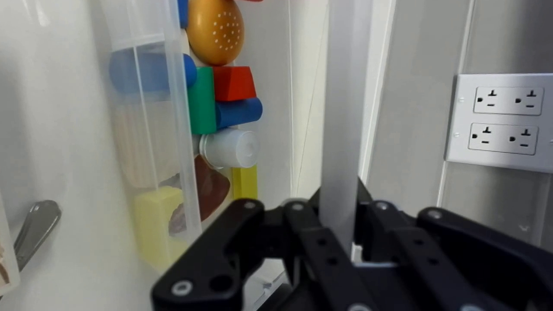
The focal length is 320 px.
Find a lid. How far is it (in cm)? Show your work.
Pixel: (345, 108)
Opposite edges: (324, 125), (361, 127)
Apparent span = sqrt((361 - 324)^2 + (127 - 125)^2) = 37 px
Physical span ≈ 1.4 cm
Depth = focal length * physical span / apparent span = 320 * 1.4 / 37 = 12.1 cm
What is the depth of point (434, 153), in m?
0.43
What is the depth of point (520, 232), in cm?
38.6
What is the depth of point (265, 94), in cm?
39.5
